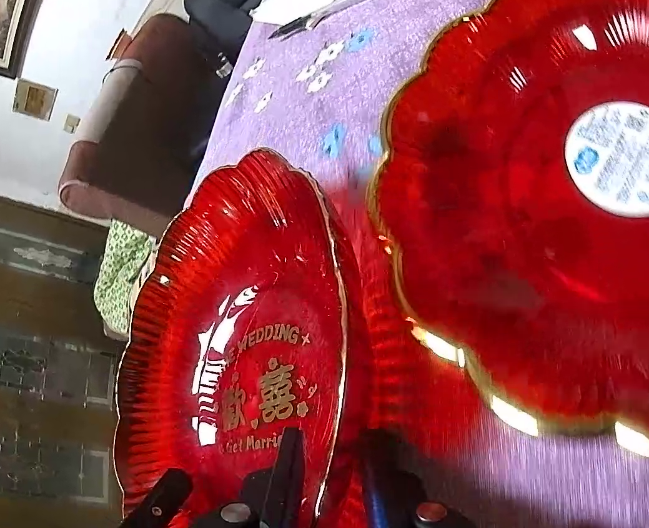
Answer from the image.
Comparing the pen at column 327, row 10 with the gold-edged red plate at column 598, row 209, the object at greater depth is the pen.
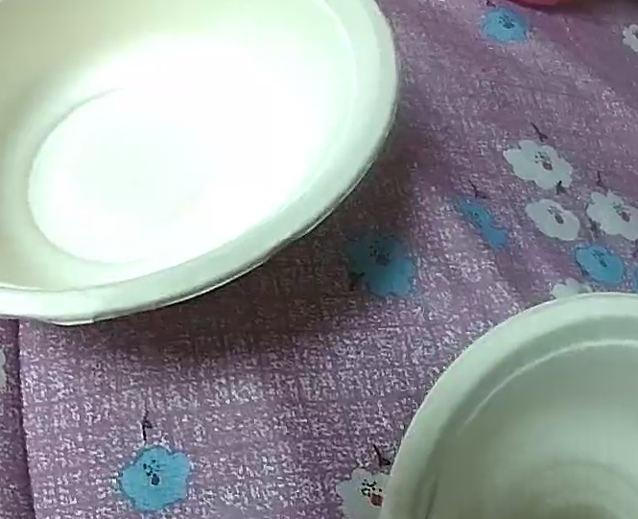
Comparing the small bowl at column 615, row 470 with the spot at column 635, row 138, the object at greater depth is the spot at column 635, row 138.
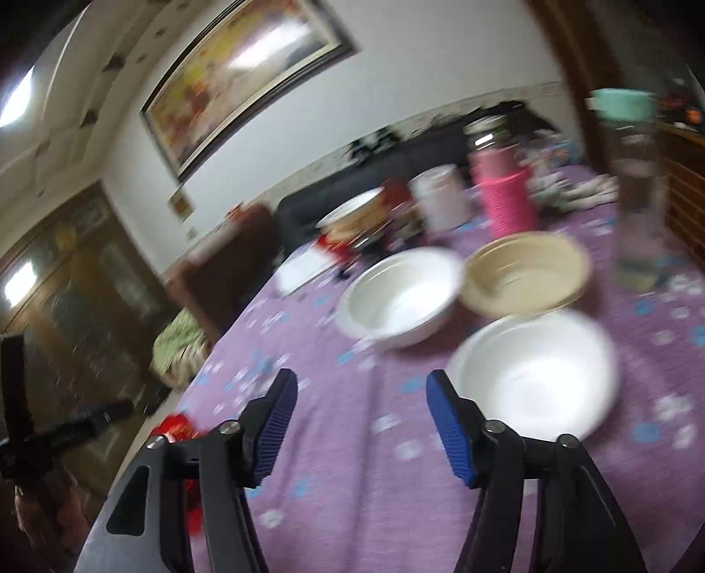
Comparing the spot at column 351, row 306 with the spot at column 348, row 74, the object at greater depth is the spot at column 348, row 74.
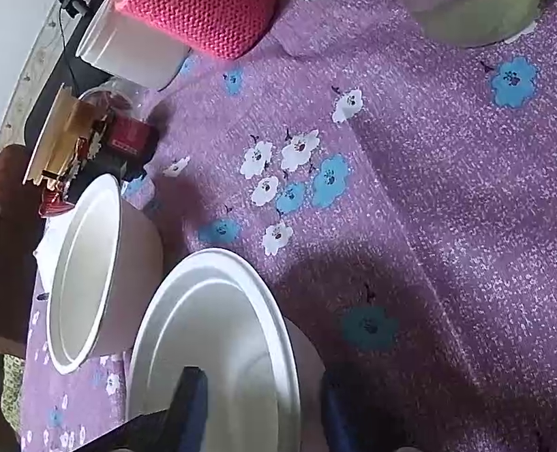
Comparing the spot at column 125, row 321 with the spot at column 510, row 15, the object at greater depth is the spot at column 125, row 321.
